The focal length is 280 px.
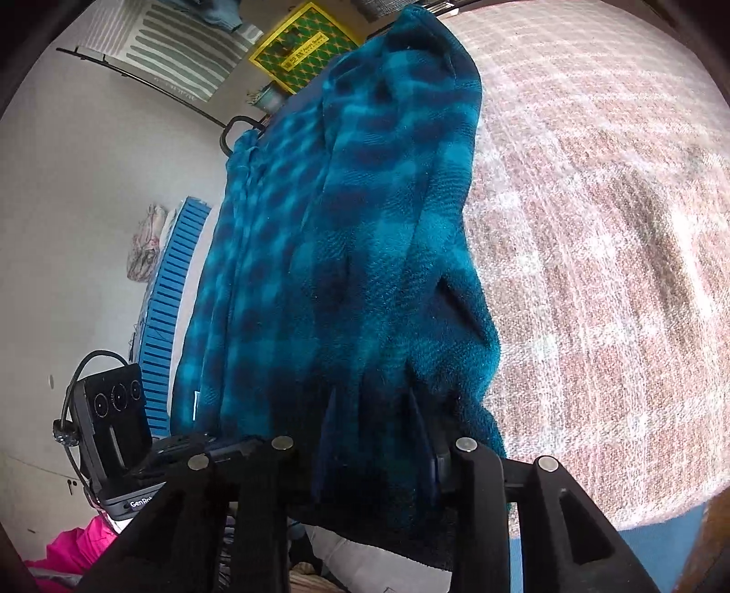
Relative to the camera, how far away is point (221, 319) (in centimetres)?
25.8

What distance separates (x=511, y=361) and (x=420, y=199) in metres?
0.088

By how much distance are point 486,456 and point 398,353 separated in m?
0.057

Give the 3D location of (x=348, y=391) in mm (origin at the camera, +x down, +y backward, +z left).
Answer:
(35, -125, 8)

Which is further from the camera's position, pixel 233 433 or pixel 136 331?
pixel 136 331

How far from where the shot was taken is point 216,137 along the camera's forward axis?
130.0 cm

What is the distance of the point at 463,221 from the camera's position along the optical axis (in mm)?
141

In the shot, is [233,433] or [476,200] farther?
[233,433]

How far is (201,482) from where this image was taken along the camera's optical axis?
0.059m

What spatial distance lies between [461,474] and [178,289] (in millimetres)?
2009

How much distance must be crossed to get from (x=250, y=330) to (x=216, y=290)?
0.090 m

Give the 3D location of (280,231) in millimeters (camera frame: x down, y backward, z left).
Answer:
(-81, -251, 82)

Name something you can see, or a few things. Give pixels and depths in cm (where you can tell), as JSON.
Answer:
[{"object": "pink checked bedspread", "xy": [602, 237], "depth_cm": 9.2}, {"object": "teal plaid fleece", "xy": [347, 256]}]

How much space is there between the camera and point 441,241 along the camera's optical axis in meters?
0.117

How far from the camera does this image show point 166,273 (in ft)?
5.026

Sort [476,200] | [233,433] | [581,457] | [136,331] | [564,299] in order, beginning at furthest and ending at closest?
[136,331]
[233,433]
[476,200]
[564,299]
[581,457]

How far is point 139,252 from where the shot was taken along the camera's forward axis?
1640 millimetres

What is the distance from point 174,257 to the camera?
1589 mm
